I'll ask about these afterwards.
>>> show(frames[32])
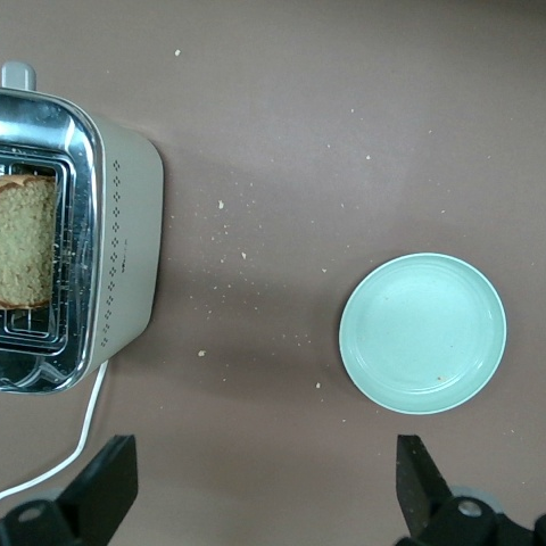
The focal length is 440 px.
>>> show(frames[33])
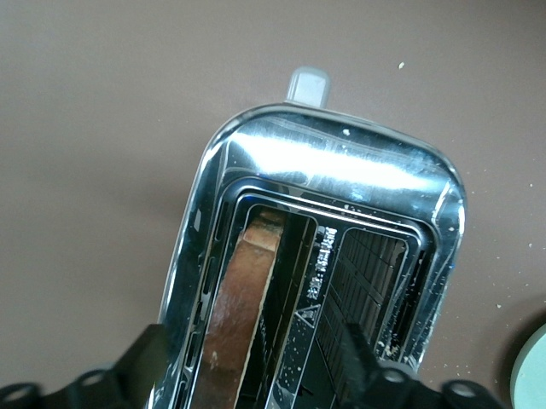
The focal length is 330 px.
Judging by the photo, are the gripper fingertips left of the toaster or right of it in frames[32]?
Right.

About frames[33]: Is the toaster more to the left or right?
Right.

